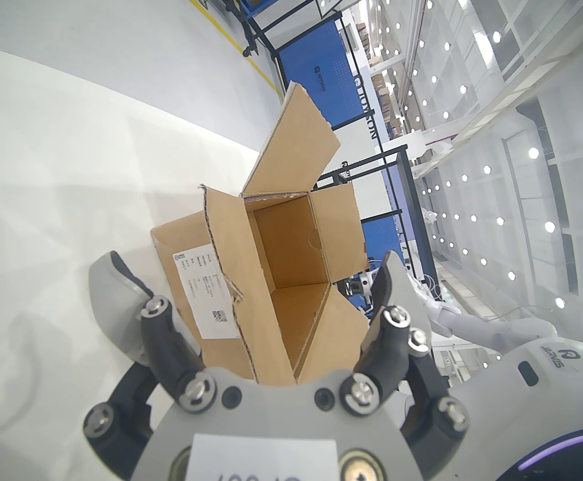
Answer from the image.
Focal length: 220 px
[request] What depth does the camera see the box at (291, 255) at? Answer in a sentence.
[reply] The estimated depth of the box at (291, 255) from the camera is 558 mm.
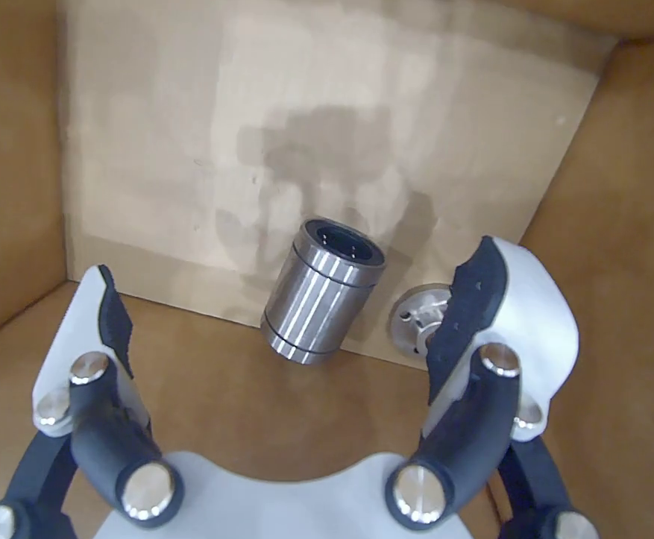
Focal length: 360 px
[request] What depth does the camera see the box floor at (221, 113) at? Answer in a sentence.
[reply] The estimated depth of the box floor at (221, 113) from the camera is 188 mm.
